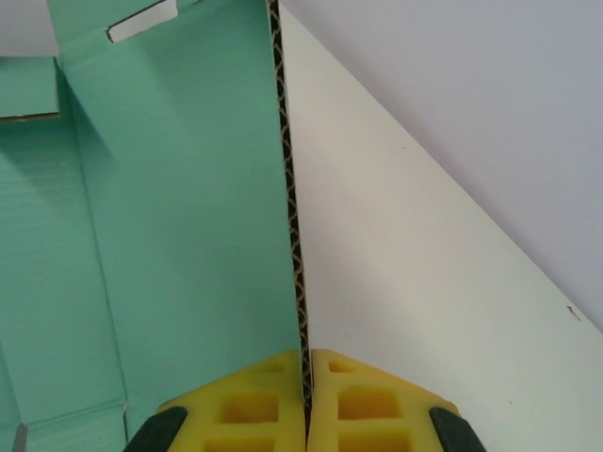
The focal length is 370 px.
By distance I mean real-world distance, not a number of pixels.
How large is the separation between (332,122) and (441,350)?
0.24 metres

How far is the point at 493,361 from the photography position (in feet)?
1.01

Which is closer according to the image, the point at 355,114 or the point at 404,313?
the point at 404,313

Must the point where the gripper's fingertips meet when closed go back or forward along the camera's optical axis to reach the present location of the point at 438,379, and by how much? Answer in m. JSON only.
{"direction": "forward", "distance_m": 0.177}

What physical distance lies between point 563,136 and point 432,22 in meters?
0.20

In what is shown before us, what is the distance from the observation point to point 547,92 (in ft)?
1.26

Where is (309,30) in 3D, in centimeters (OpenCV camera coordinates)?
(0.9, -27.7, 52.0)

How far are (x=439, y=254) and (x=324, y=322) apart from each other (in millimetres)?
158

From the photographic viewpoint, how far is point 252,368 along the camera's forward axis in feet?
0.26

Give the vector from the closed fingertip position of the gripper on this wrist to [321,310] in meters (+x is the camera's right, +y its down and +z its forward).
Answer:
(0.012, 0.024, 0.164)

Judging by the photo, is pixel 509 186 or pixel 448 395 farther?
pixel 509 186

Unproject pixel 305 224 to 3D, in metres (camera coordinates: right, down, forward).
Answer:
(0.002, -0.001, 0.295)

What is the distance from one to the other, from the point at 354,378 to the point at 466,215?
1.270 ft

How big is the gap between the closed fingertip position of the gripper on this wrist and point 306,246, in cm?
19.1

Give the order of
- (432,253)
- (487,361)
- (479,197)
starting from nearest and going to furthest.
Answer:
(487,361)
(432,253)
(479,197)

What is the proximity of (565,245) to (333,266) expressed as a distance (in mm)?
326

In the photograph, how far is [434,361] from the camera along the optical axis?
0.28 meters

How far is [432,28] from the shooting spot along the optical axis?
431 mm

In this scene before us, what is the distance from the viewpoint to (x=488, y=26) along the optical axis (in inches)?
15.49

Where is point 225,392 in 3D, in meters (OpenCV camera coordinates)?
(-0.015, 0.032, 0.070)

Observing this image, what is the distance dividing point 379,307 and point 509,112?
0.29 meters

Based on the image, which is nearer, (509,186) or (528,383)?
(528,383)

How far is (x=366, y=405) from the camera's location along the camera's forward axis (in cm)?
7.2

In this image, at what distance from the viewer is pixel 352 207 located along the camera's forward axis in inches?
13.11

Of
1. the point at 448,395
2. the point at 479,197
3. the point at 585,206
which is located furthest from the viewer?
the point at 479,197

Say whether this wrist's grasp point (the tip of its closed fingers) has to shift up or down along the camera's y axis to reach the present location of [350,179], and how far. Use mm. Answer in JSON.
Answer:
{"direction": "up", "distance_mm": 80}

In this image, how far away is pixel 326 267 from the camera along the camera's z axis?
0.921 feet
